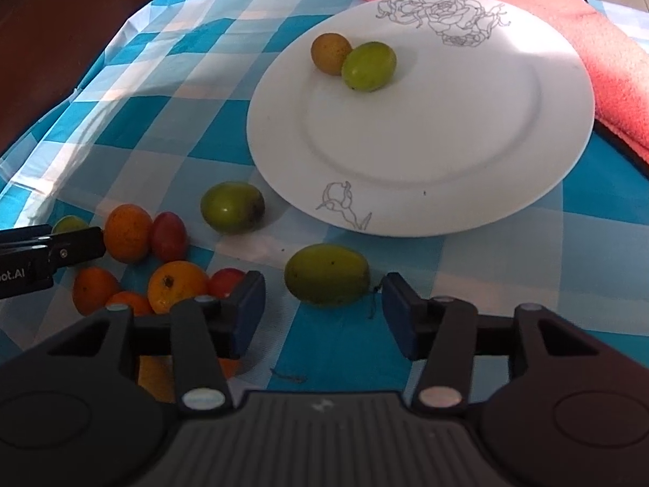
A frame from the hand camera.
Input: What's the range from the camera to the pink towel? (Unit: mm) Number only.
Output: 157
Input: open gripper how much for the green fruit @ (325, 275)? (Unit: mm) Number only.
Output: 36
